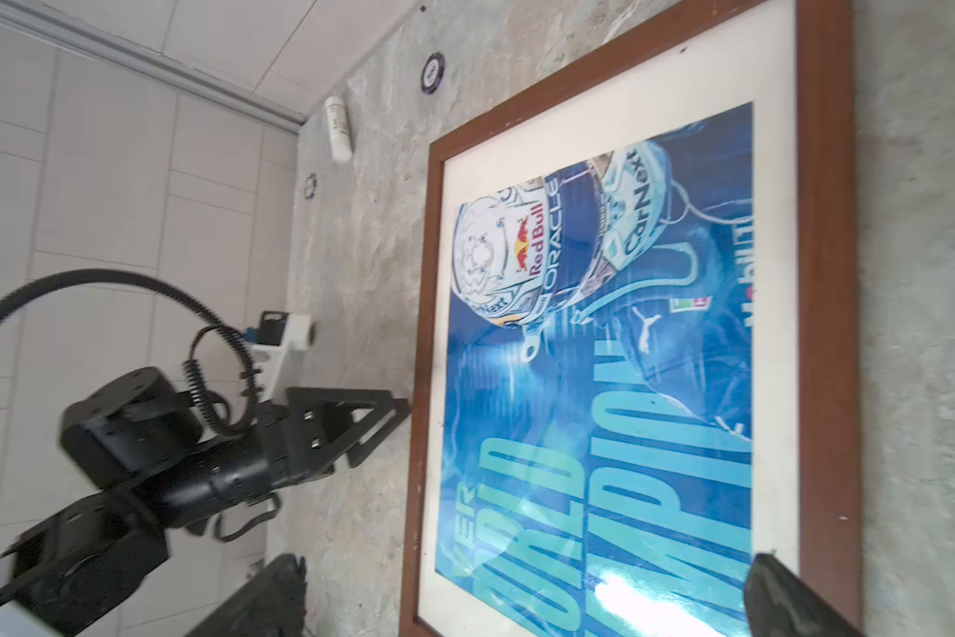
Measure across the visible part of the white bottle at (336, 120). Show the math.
Actual span ≈ 9.8 cm
Opposite edges: (332, 96), (343, 162)
Span in the image = √((343 − 332)² + (162 − 96)²) = 67 px
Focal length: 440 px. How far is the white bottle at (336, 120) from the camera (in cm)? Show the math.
Depth = focal length × actual span ÷ span in the image = 440 × 9.8 ÷ 67 = 64.4 cm
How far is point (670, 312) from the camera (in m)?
0.260
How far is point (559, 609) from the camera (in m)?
0.297
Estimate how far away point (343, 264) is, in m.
0.611
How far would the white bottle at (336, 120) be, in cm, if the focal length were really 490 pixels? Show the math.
Depth = focal length × actual span ÷ span in the image = 490 × 9.8 ÷ 67 = 71.7 cm
